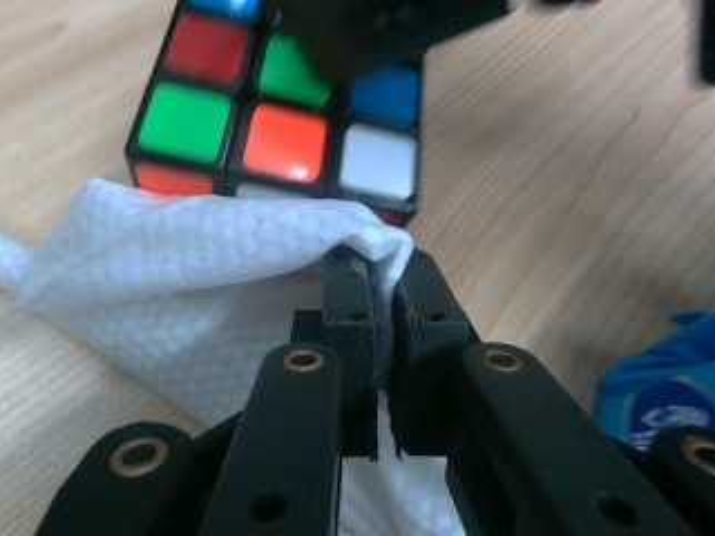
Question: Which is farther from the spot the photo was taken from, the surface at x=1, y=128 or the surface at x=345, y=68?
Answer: surface at x=1, y=128

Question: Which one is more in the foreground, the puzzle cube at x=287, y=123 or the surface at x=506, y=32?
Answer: puzzle cube at x=287, y=123

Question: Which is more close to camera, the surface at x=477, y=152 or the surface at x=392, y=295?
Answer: surface at x=392, y=295

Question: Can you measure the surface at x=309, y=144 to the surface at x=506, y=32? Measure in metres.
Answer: 0.150

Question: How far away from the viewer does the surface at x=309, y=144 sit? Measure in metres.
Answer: 0.099

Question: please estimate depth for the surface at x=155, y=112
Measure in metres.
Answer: 0.092

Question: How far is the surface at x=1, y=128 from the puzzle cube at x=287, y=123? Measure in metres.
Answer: 0.097

